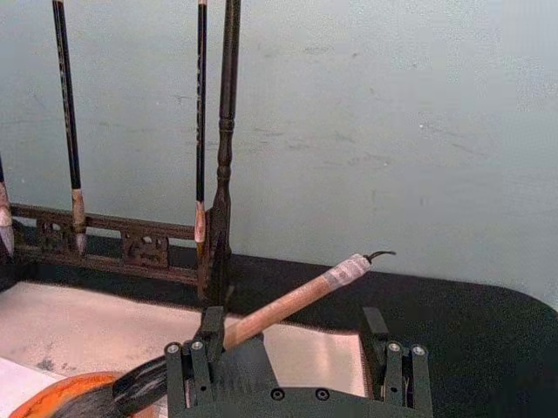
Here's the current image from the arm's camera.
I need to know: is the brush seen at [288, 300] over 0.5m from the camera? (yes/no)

no

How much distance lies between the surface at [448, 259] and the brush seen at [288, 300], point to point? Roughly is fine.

0.34m

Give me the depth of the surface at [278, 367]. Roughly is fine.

0.30m

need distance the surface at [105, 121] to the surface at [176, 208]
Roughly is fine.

0.16m

